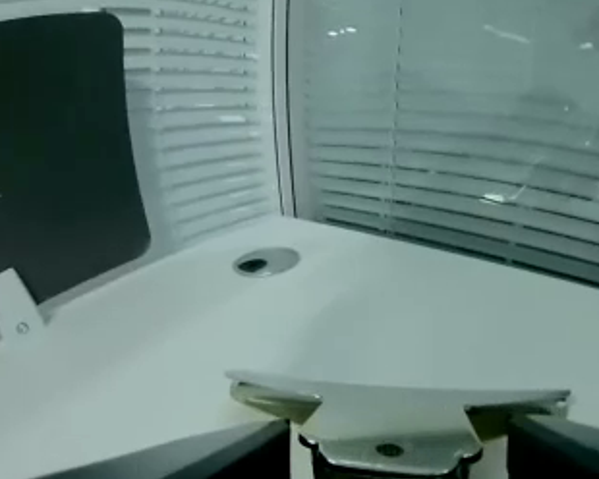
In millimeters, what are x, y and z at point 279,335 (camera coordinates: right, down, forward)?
(-17, 68, 213)

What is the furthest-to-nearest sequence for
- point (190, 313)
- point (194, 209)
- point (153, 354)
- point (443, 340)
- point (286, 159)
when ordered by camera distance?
point (286, 159) → point (194, 209) → point (190, 313) → point (153, 354) → point (443, 340)

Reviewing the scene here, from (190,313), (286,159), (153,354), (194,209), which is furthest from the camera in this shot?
(286,159)

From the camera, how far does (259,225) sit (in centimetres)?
40.8

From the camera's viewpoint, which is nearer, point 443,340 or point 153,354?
point 443,340

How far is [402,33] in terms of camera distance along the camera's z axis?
0.951 ft

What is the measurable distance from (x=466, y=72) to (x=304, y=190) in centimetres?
27.3

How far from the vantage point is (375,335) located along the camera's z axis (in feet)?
0.631

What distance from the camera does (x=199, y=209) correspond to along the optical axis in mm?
373

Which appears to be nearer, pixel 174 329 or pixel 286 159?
pixel 174 329

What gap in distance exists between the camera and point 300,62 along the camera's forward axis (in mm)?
387

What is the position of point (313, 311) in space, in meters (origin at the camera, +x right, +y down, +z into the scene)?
(0.010, 0.056, 0.229)

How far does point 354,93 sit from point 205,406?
364mm

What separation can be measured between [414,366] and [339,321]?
6.9cm

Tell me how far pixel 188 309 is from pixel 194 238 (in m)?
0.133

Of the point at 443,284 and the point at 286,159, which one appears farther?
the point at 286,159

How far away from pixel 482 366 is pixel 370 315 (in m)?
0.091

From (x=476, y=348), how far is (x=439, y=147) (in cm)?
23.6

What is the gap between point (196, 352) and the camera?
21.1cm

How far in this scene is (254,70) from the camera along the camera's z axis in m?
0.371

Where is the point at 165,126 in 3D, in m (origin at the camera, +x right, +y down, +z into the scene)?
(-0.146, -0.118, 0.320)

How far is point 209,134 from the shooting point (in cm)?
35.9

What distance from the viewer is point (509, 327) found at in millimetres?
167
